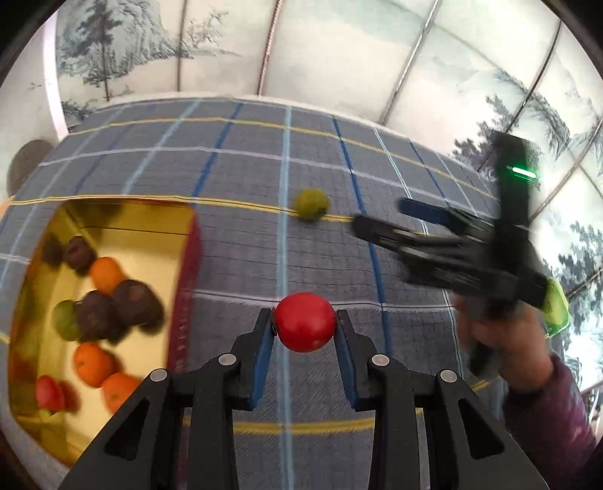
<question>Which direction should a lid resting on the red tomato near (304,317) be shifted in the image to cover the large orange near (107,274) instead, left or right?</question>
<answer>left</answer>
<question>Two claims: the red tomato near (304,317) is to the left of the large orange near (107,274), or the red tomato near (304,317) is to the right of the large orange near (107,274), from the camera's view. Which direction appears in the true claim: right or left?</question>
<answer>right</answer>
